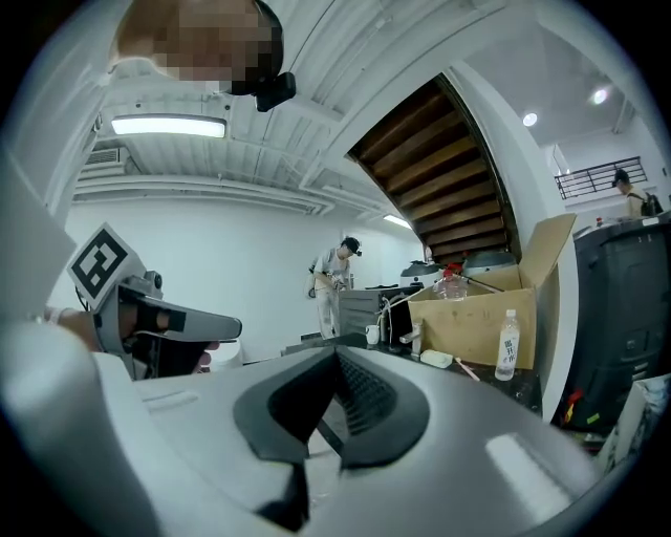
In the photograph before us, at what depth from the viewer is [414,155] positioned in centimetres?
147.7

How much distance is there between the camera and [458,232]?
2.00 m

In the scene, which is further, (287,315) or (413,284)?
(287,315)

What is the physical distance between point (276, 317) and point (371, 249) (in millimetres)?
2515

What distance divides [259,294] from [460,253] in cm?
325.8

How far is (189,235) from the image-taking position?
5.780 ft

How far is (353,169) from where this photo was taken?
1907mm

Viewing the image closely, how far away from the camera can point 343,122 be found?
1207mm

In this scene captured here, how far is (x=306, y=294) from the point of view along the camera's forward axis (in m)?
2.66

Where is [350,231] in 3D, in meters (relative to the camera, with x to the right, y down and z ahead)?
(0.336, -0.769, 3.362)

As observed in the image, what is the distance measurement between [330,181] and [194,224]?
7.146ft

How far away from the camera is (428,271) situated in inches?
63.98

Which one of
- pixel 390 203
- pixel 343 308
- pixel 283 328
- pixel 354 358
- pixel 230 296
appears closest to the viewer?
pixel 354 358

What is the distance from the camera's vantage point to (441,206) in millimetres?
1782

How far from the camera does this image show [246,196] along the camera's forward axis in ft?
6.97

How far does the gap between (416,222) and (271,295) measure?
8.347 ft

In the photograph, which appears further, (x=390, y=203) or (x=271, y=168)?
(x=390, y=203)

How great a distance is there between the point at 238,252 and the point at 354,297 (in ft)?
6.11

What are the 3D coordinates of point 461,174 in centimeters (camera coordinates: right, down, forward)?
(141.3, -103.1, 134.6)

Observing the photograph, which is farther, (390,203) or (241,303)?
(390,203)

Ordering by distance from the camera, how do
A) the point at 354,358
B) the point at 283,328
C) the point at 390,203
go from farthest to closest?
the point at 390,203
the point at 283,328
the point at 354,358

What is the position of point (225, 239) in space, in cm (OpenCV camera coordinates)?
(-160.5, -40.2, 205.5)

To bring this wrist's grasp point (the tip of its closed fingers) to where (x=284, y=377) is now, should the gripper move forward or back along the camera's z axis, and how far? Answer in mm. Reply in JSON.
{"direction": "back", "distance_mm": 44}

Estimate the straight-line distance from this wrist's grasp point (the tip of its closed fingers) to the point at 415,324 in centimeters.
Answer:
68.7

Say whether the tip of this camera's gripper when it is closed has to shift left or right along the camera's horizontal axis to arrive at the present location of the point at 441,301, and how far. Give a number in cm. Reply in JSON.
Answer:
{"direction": "right", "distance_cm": 44.6}

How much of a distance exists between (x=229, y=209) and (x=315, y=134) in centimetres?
164.2

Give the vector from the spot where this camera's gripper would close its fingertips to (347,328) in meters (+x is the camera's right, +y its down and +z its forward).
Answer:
(0.119, 0.505, 1.268)
